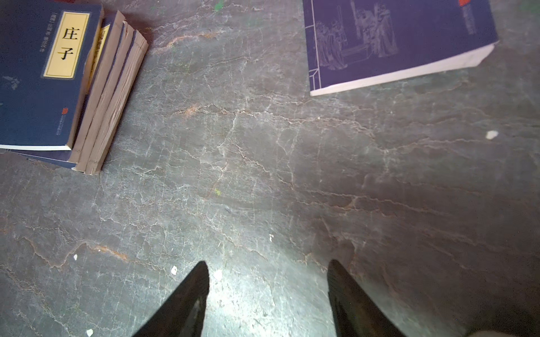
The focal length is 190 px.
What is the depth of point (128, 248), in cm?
20.9
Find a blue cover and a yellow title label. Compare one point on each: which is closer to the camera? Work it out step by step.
Blue cover: at (366, 38), depth ≈ 17.2 cm
Yellow title label: at (104, 32), depth ≈ 23.0 cm
Compare the depths: 17.2 < 23.0
Closer to the camera: blue cover
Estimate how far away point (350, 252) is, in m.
0.149
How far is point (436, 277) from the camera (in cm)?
13.1
